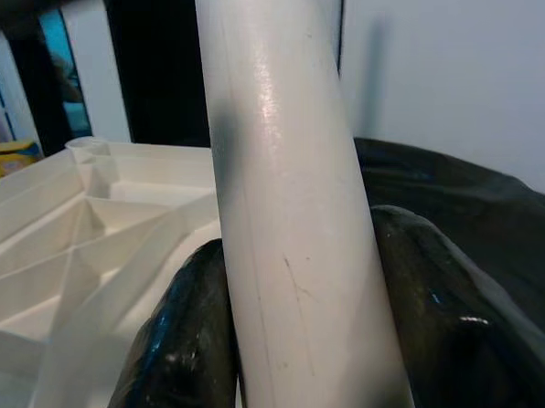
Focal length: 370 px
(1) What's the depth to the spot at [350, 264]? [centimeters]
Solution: It's 7.2 centimeters away.
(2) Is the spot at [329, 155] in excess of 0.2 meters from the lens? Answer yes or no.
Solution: No.
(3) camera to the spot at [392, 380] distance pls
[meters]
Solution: Close to 0.070 meters.
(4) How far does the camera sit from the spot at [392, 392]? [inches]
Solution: About 2.7 inches.
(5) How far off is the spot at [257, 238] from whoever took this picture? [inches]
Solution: 2.9 inches, roughly.
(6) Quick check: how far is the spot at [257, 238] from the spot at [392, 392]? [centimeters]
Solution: About 3.8 centimeters.
